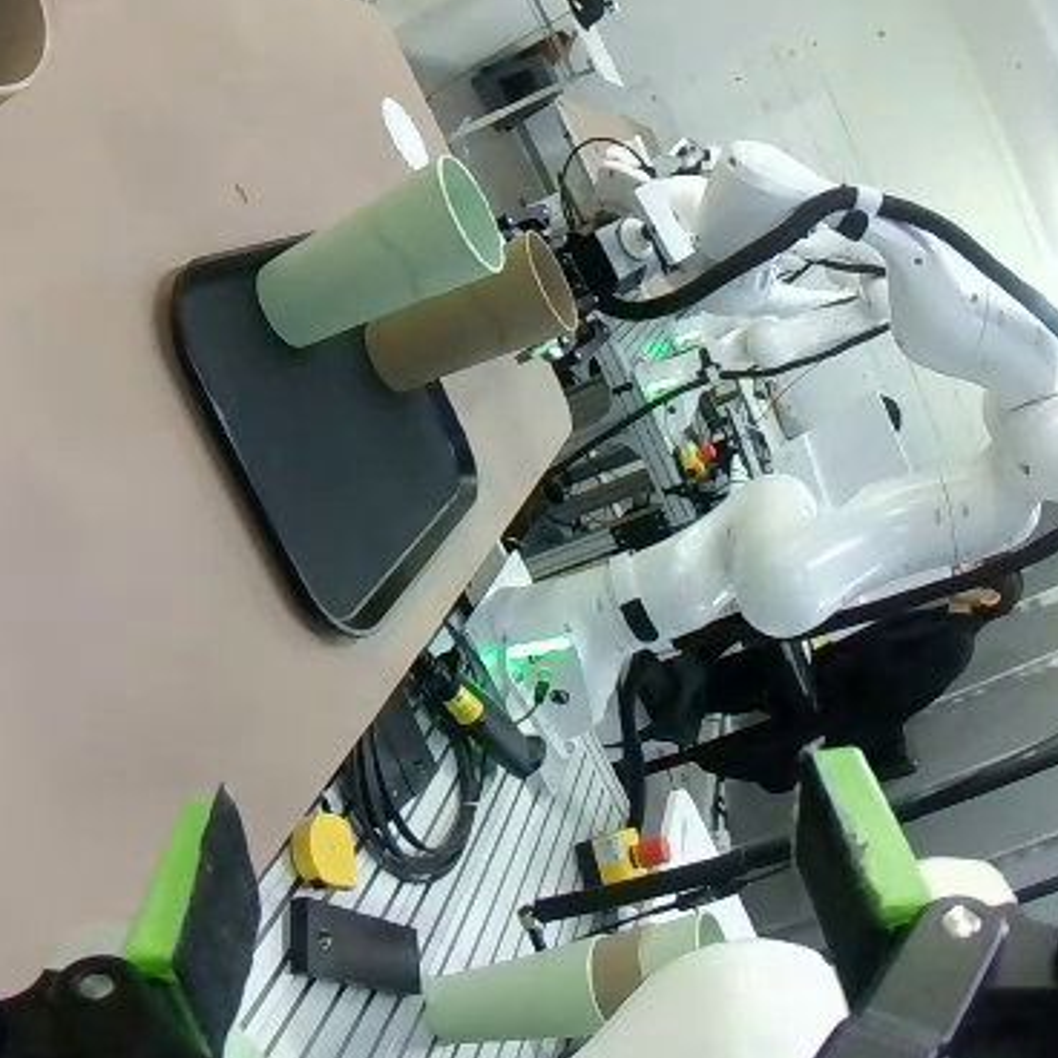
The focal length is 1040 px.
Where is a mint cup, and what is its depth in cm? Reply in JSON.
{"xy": [426, 240], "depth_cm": 64.6}
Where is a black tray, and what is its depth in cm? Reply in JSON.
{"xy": [352, 470], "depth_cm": 73.6}
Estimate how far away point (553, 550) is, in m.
2.914
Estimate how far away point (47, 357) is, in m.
0.492
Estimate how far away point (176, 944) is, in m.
0.094
